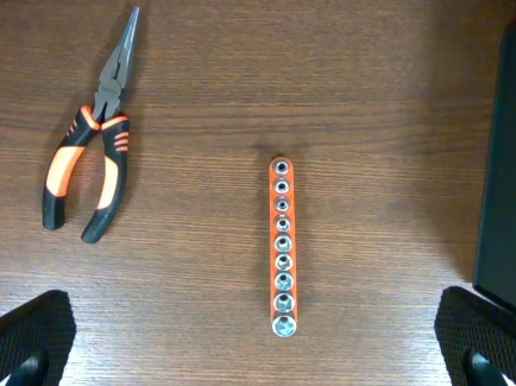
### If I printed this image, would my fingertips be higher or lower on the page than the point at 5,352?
higher

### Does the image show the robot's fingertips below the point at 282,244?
yes

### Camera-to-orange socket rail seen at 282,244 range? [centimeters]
26.4

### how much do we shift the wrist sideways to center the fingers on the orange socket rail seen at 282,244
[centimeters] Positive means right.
+1.7

